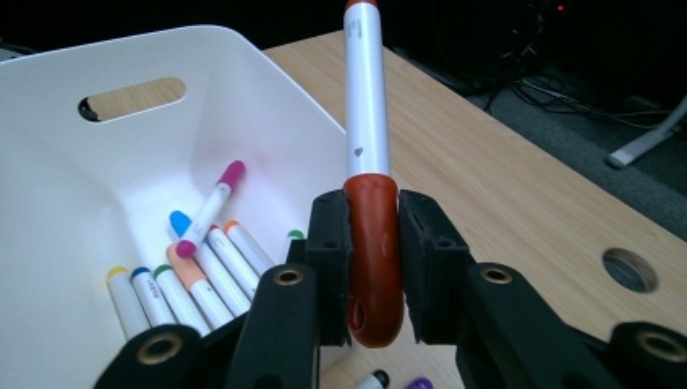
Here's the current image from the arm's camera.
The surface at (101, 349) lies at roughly 22.8 centimeters from the camera.
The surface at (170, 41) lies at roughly 27.8 centimeters from the camera.
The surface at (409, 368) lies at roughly 26.4 centimeters from the camera.
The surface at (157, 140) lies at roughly 32.4 centimeters from the camera.
